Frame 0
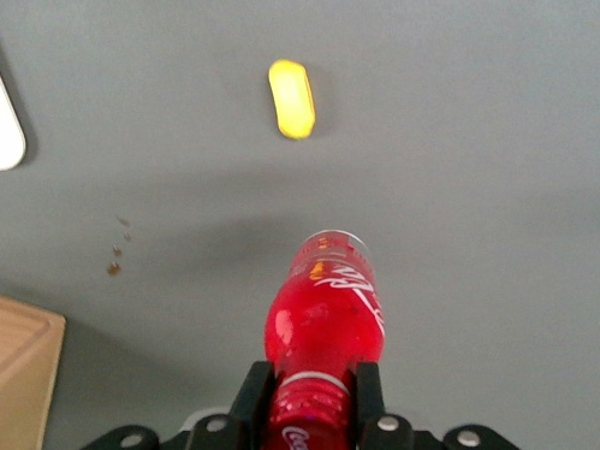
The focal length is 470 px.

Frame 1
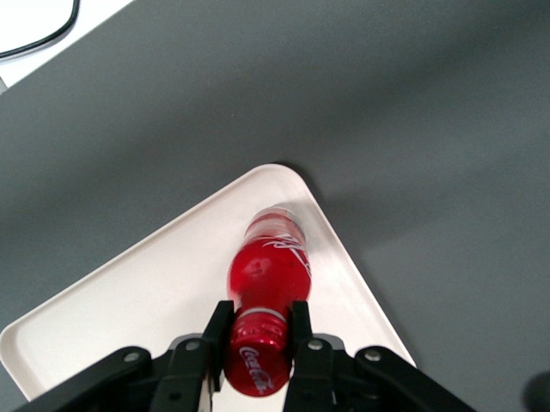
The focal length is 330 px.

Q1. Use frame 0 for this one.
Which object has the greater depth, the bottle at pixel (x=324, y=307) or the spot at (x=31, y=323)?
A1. spot at (x=31, y=323)

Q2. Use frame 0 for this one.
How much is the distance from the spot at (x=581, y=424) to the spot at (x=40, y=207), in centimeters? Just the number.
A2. 82.5

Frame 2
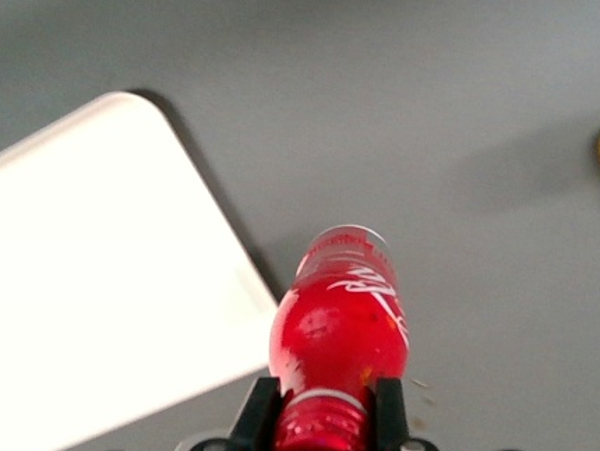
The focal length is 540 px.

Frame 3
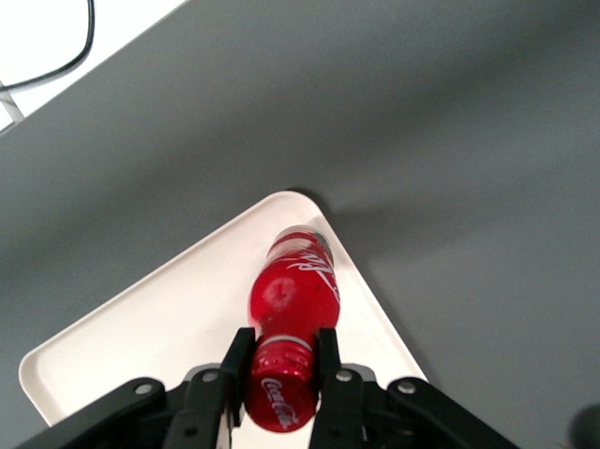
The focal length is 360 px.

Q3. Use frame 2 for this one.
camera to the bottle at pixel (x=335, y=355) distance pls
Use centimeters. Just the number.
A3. 16.0

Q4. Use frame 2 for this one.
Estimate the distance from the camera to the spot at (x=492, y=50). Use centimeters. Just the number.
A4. 39.2

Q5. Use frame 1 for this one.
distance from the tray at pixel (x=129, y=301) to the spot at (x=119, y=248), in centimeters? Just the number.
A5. 5.6

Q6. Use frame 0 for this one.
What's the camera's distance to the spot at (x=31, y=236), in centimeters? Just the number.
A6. 62.2

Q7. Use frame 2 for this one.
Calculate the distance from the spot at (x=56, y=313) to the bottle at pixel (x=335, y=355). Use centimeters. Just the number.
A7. 42.5

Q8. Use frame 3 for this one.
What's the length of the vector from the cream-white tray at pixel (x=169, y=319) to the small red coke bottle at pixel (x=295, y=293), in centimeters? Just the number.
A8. 23.8

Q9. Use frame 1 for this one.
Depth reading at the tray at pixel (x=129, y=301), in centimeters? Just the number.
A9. 33.6

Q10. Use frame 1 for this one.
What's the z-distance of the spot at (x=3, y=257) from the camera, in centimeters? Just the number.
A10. 34.3

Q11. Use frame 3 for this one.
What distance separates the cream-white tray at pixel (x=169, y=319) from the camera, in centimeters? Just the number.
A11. 36.2

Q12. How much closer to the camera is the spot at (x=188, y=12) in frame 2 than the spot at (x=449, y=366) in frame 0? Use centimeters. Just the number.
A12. 23.4

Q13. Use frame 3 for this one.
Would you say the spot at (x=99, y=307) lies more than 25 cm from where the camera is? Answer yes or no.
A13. Yes.

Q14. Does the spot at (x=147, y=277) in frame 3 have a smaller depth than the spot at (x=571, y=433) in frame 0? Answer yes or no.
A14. Yes.

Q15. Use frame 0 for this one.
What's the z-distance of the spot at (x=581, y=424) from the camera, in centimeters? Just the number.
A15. 66.9

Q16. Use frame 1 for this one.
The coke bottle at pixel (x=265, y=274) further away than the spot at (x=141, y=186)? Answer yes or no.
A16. No.

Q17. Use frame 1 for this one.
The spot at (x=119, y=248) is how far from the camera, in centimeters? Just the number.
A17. 33.0

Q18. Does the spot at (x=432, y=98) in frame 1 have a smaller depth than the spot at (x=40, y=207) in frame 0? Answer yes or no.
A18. Yes.

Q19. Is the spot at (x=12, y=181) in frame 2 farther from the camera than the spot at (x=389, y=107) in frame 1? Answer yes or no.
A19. Yes.

